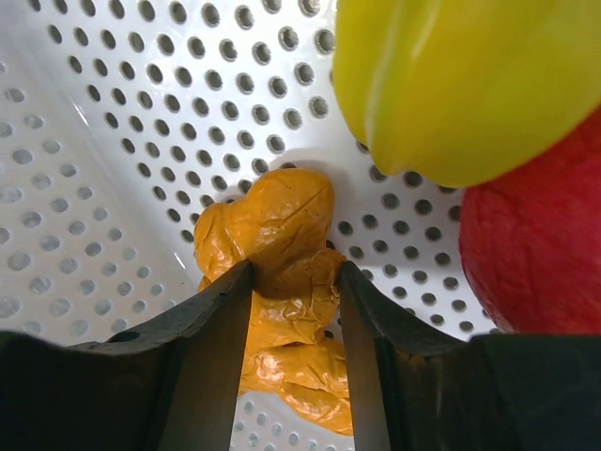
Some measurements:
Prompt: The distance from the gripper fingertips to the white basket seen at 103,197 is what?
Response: 3.5 in from the fingertips.

